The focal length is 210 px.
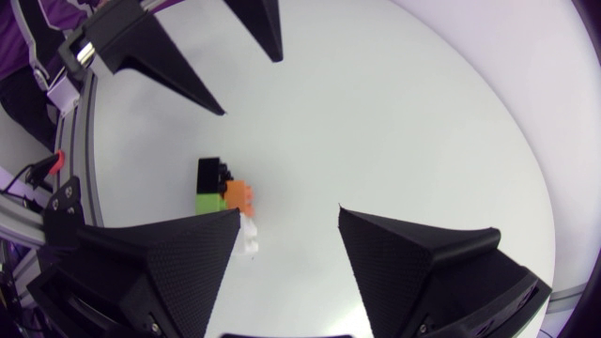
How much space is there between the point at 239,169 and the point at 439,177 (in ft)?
0.864

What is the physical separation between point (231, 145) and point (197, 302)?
0.646 ft

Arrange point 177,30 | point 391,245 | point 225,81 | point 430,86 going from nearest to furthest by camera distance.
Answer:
point 391,245
point 225,81
point 430,86
point 177,30

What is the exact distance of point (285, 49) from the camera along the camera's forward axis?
32.9 cm

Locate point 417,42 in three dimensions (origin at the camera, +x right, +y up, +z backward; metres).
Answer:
(0.299, 0.277, -0.394)

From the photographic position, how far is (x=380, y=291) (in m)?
0.069

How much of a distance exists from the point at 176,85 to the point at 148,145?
0.198 meters

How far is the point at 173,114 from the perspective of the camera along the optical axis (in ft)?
0.856

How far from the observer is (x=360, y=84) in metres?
0.305

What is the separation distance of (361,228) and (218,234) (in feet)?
0.215

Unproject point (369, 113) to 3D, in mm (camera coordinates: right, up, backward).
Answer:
(107, 63, -281)

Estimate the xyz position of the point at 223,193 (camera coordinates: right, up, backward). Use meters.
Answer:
(-0.055, -0.028, -0.162)

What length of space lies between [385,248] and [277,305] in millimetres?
161

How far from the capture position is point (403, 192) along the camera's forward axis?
233 mm

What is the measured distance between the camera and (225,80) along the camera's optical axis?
11.43 inches

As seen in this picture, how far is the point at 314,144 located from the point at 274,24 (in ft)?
0.503

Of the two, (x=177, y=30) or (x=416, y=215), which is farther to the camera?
(x=177, y=30)

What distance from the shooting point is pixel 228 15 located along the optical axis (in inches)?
15.06

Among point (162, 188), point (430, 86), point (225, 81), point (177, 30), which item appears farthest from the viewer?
point (177, 30)

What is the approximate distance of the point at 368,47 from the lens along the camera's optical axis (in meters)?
0.354

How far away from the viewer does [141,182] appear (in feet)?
0.710

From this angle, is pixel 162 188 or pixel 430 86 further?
pixel 430 86
